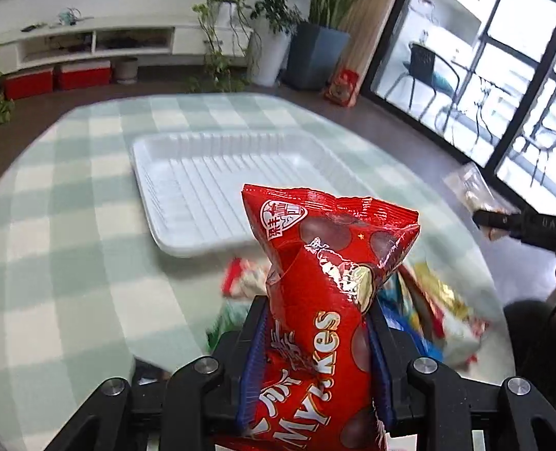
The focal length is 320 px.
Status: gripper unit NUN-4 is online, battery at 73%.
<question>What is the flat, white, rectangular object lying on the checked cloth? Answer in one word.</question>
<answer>Tray</answer>
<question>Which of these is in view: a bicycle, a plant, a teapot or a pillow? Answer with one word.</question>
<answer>Plant</answer>
<question>how far away is pixel (304, 239) from the camera in this shot
Answer in centimetres.</question>
<answer>10.5 cm from the camera.</answer>
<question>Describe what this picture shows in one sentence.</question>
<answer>A shiny red packet is held up close to the camera over a table with a green-and-white checked cloth, a white tray and a pile of colourful packets, with potted plants in the background.</answer>
<question>From where this photo was taken, how far away is pixel (99, 137) (centimetres)?</question>
<answer>Estimated at 40.5 cm.</answer>
<question>distance camera the red snack bag near (324, 306)
Answer in centimetres.</question>
<answer>Its depth is about 9.1 cm.</answer>
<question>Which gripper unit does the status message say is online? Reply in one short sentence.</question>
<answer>The gripper unit online is NUN-4.</answer>
<question>Camera distance of the green-and-white checked cloth near (57, 224) (centimetres)?</question>
<answer>That's 27.6 cm.</answer>
